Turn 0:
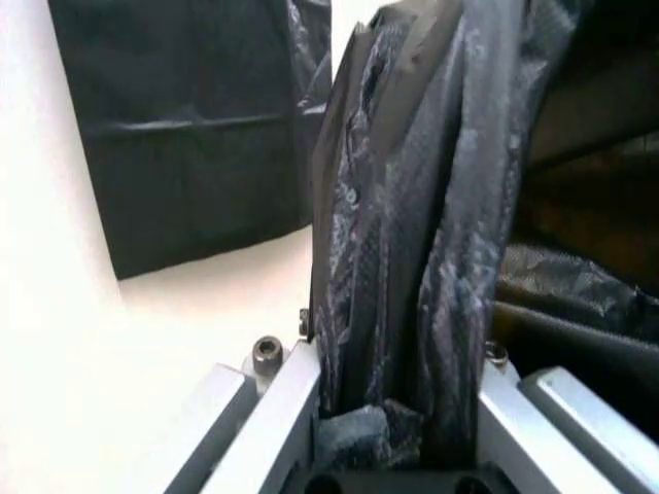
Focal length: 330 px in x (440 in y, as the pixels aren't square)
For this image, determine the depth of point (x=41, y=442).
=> About 37.4 centimetres
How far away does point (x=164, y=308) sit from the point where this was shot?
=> About 42.2 centimetres
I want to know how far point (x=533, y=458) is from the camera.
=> About 6.1 centimetres
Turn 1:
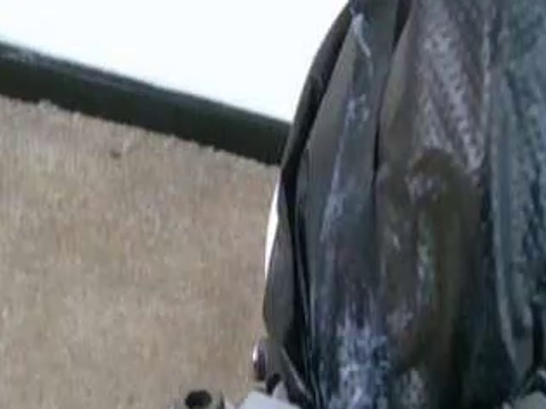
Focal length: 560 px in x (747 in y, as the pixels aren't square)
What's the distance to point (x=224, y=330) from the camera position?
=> About 55.4 centimetres
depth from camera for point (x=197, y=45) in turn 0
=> About 34.5 centimetres
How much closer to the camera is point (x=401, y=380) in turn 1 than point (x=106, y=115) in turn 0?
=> 23.9 centimetres
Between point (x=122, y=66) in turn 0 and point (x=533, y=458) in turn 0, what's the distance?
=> About 38.1 centimetres
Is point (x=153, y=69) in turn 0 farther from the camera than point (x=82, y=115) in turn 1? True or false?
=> False
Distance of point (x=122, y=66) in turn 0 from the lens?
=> About 31.5 centimetres
